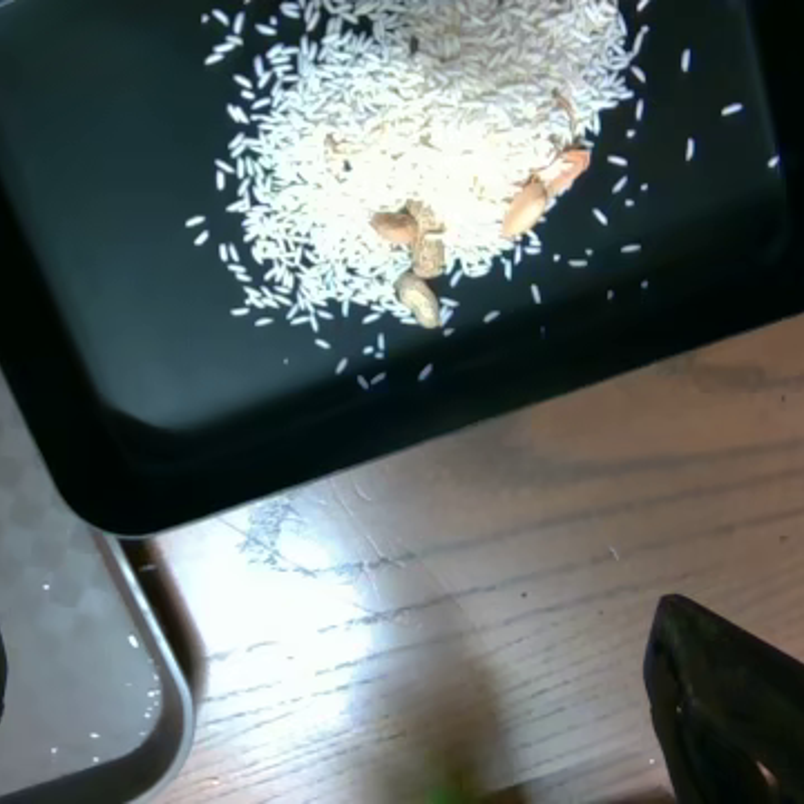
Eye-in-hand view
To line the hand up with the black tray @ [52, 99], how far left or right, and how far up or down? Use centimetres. Left by 8.7 cm / up by 6.2 cm
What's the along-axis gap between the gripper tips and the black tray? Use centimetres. Approximately 18.6 cm
